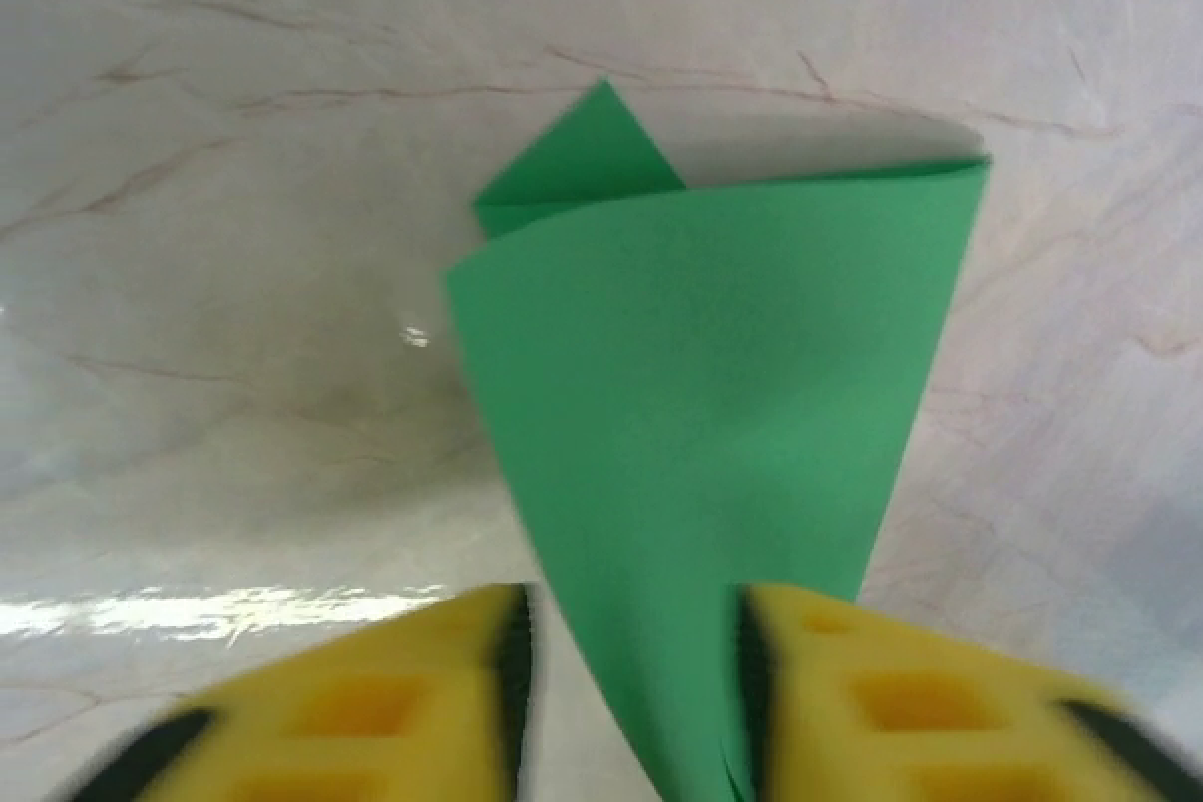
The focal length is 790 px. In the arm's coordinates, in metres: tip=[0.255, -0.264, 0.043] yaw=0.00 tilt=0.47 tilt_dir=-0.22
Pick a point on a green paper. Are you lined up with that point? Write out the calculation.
Green paper: at (699, 364)
Where the gripper would land: (552, 488)
Offset right in the image ≈ 0.022 m
Offset up in the image ≈ 0.015 m
Image right, in the arm's axes = (cos(yaw), sin(yaw)) = (cos(0.00), sin(0.00)) = (1.000, 0.000)
Image up, in the arm's axes = (-sin(yaw), cos(yaw)) = (0.000, 1.000)
Move = offset right · image right + offset up · image up = 0.022 · (1.000, 0.000) + 0.015 · (0.000, 1.000) = (0.022, 0.015) m
Goal = tip + move = (0.255, -0.264) + (0.022, 0.015) = (0.277, -0.249) m
Length of the move = √(0.022² + 0.015²) = 0.027 m
Lined up (within 0.02 m)? 0.027 ≥ 0.02, so no
